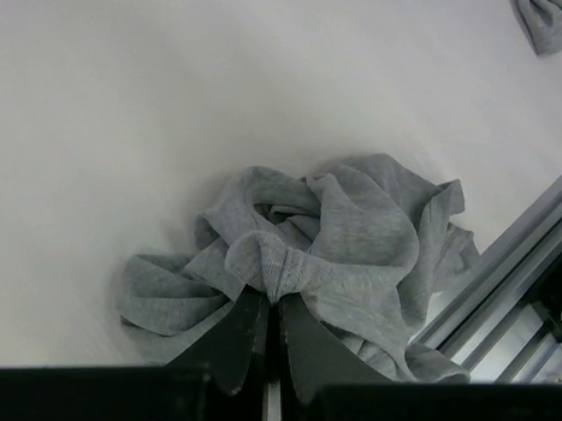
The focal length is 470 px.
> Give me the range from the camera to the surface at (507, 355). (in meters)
0.379
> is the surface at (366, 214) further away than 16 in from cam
nope
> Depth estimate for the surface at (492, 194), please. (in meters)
0.416
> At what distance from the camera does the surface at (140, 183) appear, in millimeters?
311
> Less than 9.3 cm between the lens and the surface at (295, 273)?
nope
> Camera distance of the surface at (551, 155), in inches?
17.8
